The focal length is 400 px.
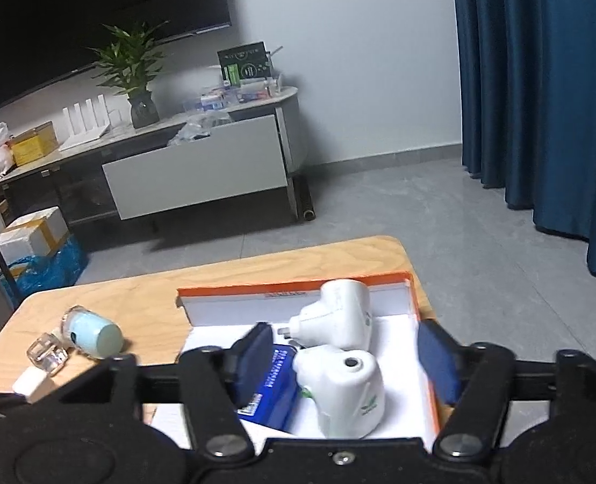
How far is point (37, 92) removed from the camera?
1.469m

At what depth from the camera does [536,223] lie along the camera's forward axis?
43.42 inches

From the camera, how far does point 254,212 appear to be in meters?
1.592

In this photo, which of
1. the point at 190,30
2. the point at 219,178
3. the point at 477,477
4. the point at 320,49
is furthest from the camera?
the point at 320,49

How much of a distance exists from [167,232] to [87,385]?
1579 millimetres

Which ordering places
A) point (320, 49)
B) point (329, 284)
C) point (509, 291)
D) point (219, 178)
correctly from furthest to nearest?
point (320, 49) > point (219, 178) > point (509, 291) > point (329, 284)

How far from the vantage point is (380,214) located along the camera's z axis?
139.3 cm

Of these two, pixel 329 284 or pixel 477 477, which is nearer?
pixel 477 477

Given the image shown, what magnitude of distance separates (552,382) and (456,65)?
172.1 centimetres

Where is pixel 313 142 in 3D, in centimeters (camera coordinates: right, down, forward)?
(6.3, -42.9, 169.3)

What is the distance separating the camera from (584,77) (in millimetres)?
777

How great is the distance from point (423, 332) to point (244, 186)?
3.891 feet

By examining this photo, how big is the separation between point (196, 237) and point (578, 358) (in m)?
1.493

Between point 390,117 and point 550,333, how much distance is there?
1.163 metres

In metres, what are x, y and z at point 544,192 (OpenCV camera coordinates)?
(0.736, -0.148, 1.038)

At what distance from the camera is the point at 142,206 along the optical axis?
1284 mm

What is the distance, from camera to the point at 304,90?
157.7 centimetres

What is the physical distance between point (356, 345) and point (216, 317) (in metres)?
0.158

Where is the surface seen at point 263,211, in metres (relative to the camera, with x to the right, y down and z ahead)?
(-0.138, -0.120, 1.579)

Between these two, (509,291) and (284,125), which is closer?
(509,291)

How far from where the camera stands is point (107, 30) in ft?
4.348

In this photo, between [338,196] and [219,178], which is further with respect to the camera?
[338,196]

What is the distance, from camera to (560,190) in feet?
3.244
